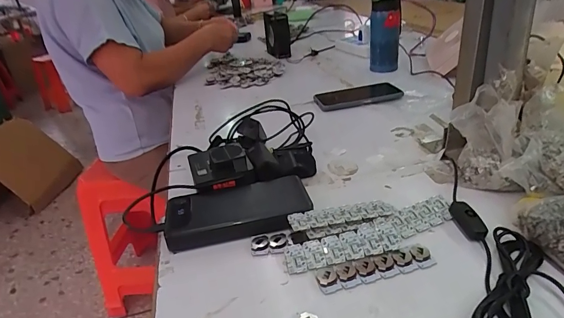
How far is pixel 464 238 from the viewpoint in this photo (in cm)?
35.8

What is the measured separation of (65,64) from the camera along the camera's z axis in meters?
0.949

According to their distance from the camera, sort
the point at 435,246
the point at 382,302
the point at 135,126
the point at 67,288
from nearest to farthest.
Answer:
the point at 382,302 < the point at 435,246 < the point at 135,126 < the point at 67,288

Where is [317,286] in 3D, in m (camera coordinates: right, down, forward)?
(0.031, 0.110, 0.321)

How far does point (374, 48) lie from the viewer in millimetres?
853

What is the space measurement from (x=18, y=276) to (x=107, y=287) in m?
0.613

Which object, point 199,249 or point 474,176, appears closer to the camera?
point 199,249

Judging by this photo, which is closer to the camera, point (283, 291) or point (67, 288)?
point (283, 291)

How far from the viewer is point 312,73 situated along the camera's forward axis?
3.178 ft

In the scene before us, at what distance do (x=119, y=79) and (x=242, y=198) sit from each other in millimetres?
638

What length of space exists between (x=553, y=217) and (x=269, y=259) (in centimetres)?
25.3

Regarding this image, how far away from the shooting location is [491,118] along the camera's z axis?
405 mm

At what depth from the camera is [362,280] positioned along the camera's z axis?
0.321m

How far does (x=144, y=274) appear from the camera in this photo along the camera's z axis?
1.246 m

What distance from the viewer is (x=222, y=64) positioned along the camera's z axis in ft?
3.580

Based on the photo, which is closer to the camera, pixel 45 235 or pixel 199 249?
pixel 199 249

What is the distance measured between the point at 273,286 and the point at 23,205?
2207 millimetres

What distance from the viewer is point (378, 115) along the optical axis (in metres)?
0.657

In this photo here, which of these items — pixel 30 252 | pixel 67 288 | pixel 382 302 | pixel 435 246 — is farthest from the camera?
pixel 30 252

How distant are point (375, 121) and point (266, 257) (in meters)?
0.369

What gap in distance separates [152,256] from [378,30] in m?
1.281

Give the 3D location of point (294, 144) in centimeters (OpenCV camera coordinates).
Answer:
(1.8, -2.1, 53.9)

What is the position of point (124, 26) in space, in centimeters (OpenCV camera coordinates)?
(-40.8, -34.2, 96.0)
